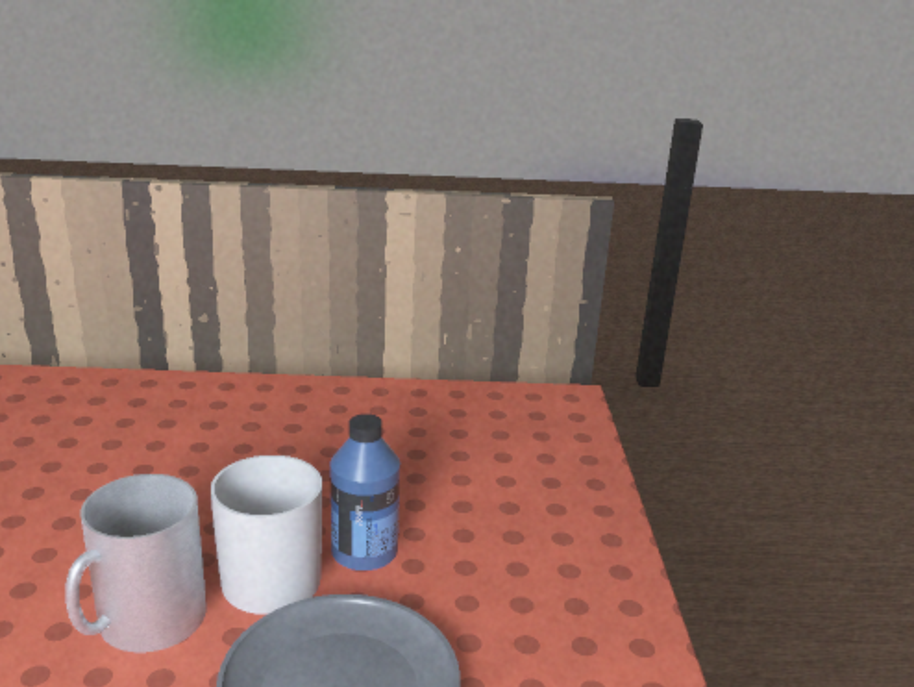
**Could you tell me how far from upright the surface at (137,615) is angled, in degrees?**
0

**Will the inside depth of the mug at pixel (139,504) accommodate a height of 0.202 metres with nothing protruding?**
no

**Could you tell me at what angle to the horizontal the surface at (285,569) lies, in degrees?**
88

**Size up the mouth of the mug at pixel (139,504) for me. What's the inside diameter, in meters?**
0.085

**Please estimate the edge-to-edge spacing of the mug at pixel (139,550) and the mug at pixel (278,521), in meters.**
0.014

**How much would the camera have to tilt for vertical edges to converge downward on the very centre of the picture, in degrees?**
65

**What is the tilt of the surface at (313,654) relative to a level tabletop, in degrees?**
0

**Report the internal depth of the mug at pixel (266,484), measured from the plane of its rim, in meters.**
0.102

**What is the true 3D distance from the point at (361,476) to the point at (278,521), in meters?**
0.091

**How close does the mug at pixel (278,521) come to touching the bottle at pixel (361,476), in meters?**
0.016

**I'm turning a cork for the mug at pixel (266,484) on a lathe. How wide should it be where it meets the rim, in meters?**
0.089

